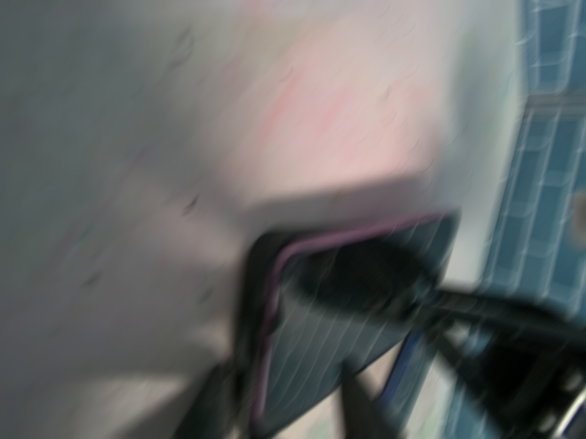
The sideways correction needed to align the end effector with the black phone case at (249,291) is 1.0 cm left.
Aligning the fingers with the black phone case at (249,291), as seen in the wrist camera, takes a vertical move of 2.2 cm up.
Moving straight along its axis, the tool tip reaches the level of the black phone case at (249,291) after 1.1 cm.
